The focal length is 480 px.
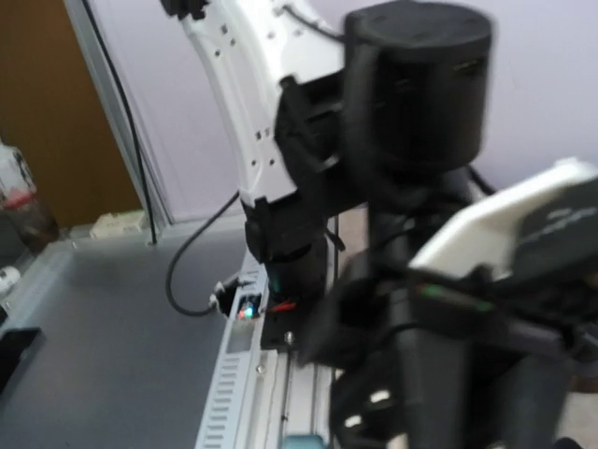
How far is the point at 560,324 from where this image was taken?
16.8 cm

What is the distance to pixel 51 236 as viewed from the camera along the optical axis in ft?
2.785

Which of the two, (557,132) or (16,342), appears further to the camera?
(557,132)

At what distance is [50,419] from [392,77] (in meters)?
0.517

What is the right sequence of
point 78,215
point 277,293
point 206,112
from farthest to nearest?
point 78,215 > point 206,112 > point 277,293

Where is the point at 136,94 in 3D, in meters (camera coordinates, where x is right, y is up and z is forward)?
(-0.238, 0.198, 0.687)

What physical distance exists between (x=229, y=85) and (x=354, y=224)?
325mm

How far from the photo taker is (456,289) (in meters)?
0.160

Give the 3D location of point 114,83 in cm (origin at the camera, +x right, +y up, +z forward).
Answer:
(-26.3, 20.6, 65.6)

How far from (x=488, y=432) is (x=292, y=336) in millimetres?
373

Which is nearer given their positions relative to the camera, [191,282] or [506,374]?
[506,374]

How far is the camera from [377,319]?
0.156m

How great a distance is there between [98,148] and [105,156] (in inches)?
1.31

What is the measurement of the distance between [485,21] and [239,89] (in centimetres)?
28.4

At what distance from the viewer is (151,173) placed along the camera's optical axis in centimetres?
75.5

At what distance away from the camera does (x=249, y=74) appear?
16.73 inches

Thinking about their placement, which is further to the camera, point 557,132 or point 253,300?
point 557,132

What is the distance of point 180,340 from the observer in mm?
553

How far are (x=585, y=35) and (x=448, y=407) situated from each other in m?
0.662

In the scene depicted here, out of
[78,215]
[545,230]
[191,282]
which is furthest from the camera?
[78,215]

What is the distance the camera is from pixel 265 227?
47.6 cm

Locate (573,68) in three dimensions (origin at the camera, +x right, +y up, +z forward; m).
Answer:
(0.403, 0.225, 0.612)

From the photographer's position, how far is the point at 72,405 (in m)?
0.495
